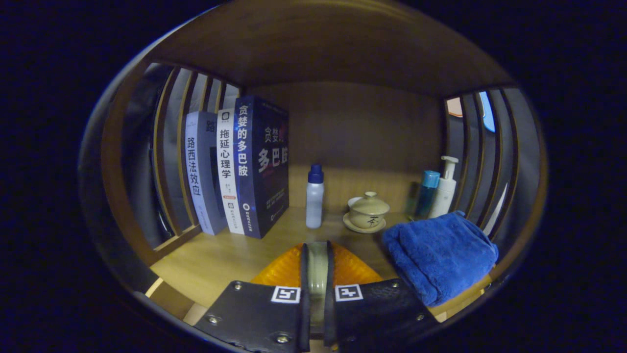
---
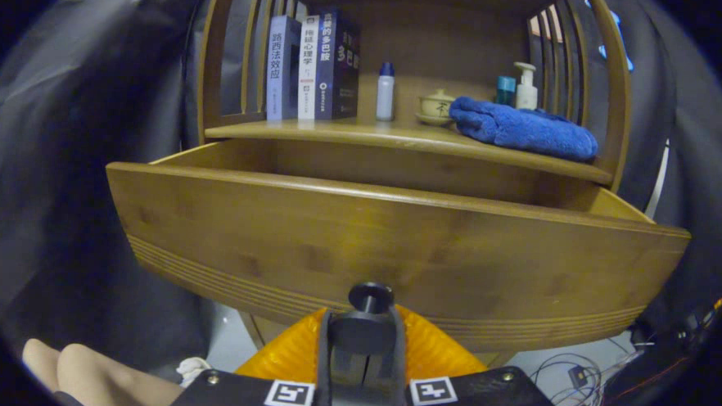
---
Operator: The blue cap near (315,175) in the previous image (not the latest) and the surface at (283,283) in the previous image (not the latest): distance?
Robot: 0.224 meters.
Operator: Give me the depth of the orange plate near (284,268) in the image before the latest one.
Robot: 0.087 meters.
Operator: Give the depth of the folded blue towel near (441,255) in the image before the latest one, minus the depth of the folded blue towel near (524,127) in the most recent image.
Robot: -0.120 meters.
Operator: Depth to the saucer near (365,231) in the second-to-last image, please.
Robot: 0.275 meters.
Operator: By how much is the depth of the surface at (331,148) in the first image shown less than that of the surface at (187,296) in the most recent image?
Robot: 0.259 meters.
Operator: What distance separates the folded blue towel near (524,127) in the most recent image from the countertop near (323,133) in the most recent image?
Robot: 0.228 meters.
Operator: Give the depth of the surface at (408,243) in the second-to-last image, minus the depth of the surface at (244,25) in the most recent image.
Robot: -0.360 meters.
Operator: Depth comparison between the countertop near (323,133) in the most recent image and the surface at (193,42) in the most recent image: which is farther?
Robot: The surface at (193,42) in the most recent image.
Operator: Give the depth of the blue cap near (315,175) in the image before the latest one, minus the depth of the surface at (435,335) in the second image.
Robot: 0.171 meters.
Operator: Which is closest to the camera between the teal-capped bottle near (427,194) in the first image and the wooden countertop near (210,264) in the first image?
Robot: The wooden countertop.
